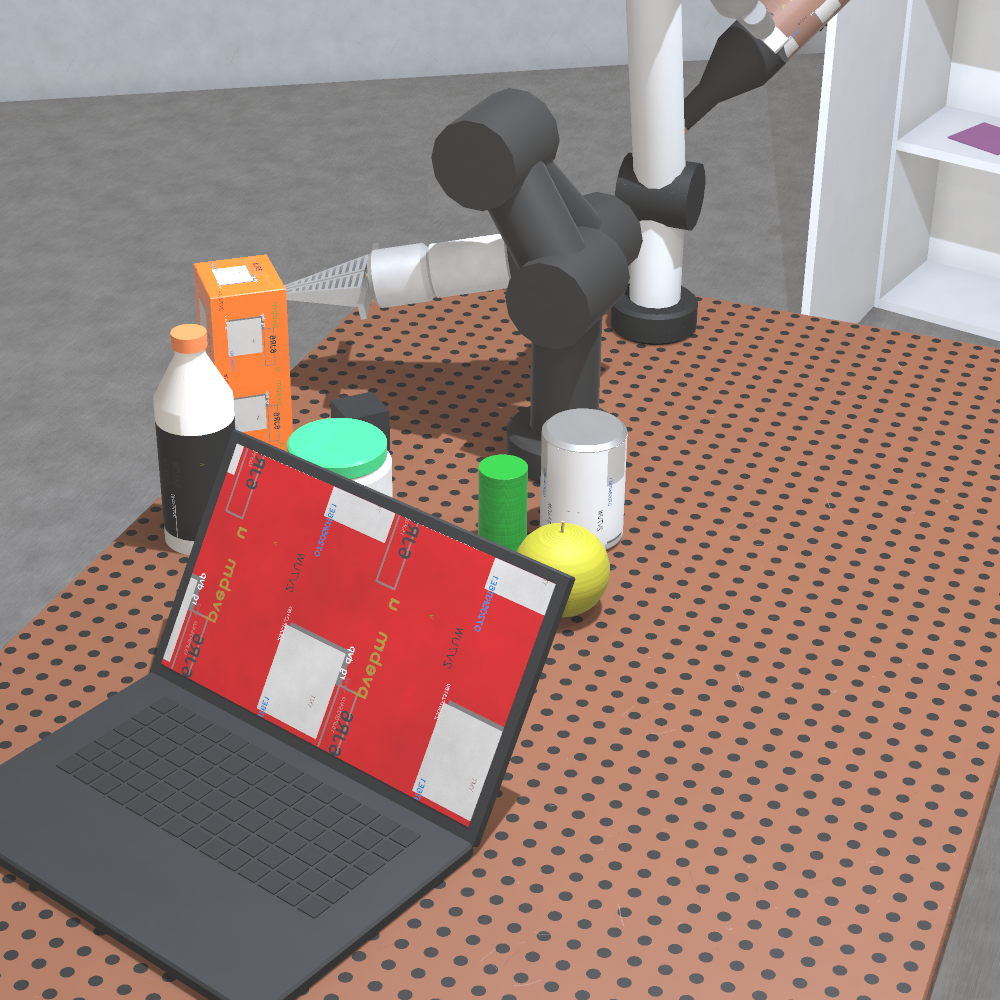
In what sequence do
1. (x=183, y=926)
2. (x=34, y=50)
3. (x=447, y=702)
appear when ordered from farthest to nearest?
(x=34, y=50) → (x=447, y=702) → (x=183, y=926)

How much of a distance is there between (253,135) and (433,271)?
2447 mm

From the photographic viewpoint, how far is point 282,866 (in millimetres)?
1492

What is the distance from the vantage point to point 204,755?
5.246 feet

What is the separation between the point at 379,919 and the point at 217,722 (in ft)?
0.842

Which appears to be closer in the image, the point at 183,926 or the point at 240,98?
the point at 183,926

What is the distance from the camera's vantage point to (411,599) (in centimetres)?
156.6

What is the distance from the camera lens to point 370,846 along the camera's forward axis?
4.959ft

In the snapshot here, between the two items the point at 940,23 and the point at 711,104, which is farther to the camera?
the point at 940,23

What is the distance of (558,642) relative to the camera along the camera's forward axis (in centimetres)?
175.2

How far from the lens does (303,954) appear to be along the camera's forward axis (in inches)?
55.85

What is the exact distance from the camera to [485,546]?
5.045ft

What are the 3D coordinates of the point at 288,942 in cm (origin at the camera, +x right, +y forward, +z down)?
(-14.2, 142.8, 29.7)

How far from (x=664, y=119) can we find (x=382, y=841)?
86.8 cm

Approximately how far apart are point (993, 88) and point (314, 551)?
2.353 metres

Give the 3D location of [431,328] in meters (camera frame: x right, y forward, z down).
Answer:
(-0.072, 2.244, -0.181)

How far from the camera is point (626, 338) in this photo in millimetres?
2222
